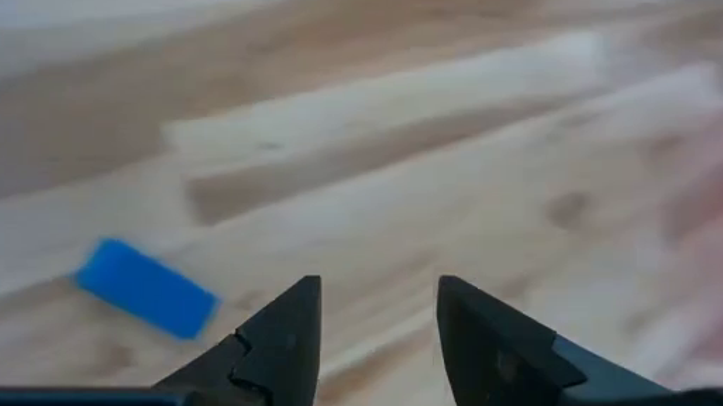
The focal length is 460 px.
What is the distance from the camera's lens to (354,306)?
22.9 cm

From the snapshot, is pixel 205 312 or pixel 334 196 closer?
pixel 205 312

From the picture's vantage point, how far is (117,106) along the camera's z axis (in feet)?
0.577

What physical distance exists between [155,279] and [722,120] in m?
0.458

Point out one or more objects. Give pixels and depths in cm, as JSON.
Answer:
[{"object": "small blue eraser", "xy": [145, 289], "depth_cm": 17.8}]

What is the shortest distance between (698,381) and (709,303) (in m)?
0.067

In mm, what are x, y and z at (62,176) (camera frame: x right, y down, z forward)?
(-112, -10, 167)

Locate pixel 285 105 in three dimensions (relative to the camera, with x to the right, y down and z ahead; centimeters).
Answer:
(-3.5, -4.5, 20.9)

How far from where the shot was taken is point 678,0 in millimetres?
362

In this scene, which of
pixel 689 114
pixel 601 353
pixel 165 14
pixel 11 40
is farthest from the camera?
pixel 689 114

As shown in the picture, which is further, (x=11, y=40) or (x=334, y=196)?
(x=334, y=196)

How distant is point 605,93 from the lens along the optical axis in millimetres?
321

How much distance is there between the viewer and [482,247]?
26.9cm

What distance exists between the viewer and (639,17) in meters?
0.339

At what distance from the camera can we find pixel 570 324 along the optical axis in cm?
30.9

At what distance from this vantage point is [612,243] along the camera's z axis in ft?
1.080

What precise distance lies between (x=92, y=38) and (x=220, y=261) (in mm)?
100

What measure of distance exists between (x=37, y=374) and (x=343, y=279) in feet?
0.430
